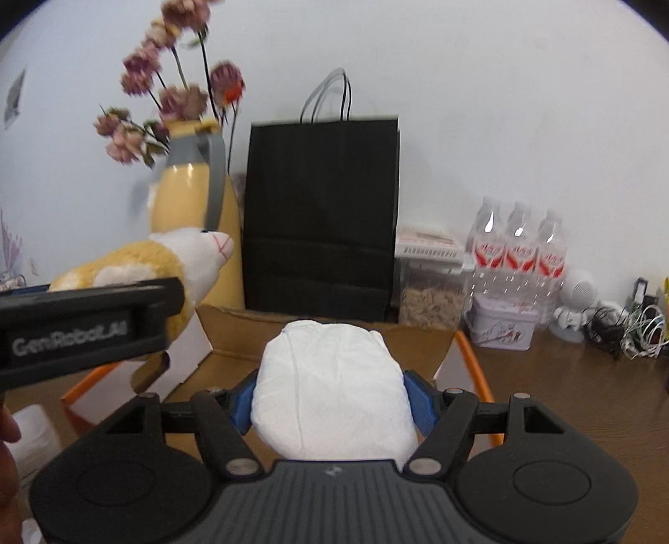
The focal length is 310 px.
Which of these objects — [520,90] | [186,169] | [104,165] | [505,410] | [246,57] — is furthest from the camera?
[104,165]

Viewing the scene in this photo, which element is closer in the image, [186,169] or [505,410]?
[505,410]

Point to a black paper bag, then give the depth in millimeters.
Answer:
(322, 209), 466 millimeters

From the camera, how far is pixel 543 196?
0.456m

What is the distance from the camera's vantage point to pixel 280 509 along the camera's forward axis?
0.044 meters

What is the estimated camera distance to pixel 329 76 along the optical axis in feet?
1.571

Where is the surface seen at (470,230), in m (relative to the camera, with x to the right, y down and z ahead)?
(0.248, -0.131, 0.520)

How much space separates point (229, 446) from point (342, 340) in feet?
0.233

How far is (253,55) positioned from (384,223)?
478mm

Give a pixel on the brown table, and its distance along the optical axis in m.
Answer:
(565, 385), 0.332 m

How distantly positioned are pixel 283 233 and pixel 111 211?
0.634 m

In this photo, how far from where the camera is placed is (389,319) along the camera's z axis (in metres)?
0.502

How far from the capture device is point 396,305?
50.5 cm

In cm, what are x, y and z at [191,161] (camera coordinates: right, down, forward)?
(-19.4, -19.1, 35.9)

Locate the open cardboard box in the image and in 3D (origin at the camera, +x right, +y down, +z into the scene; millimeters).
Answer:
(419, 350), at (95, 55, 341)

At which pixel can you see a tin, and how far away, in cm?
(502, 327), 42.3 cm

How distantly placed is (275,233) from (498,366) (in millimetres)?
401

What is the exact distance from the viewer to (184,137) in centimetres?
34.9

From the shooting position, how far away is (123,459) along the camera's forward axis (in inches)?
1.93

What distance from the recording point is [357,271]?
0.477 meters

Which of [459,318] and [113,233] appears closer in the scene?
[459,318]
